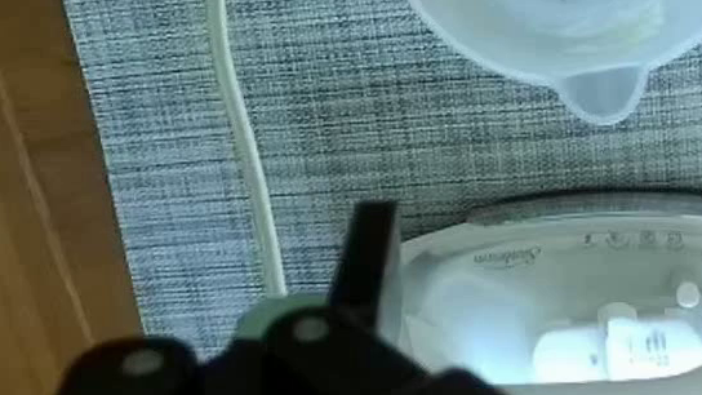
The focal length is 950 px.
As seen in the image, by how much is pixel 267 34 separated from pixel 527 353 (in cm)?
19.0

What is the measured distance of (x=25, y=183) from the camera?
51.1 centimetres

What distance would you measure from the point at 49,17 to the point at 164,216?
0.367ft

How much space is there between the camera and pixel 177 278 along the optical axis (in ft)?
1.671

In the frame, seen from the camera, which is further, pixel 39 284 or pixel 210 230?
pixel 39 284

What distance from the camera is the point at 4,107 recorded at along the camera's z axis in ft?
1.637

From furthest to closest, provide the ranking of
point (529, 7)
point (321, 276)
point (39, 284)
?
point (39, 284) → point (321, 276) → point (529, 7)

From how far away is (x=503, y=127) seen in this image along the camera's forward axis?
0.441 m

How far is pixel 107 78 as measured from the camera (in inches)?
18.90

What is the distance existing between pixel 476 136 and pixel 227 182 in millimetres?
127

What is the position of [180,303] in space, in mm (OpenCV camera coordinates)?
(-86, 54, 514)

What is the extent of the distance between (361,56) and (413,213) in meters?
0.081

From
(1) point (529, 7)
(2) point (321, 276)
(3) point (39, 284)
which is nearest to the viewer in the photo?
(1) point (529, 7)

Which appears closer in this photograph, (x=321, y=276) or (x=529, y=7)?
(x=529, y=7)

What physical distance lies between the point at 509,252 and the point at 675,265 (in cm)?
7.3

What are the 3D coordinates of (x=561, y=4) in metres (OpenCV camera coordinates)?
(0.096, -0.087, 0.416)

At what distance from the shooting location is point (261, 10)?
0.450m

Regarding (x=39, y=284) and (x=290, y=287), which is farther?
(x=39, y=284)

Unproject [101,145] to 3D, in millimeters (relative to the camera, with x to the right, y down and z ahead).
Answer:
(-123, -27, 494)

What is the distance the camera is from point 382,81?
448 millimetres

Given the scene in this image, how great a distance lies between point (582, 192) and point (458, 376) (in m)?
0.355

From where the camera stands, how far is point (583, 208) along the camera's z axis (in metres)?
0.426

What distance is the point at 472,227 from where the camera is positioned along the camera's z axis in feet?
1.415
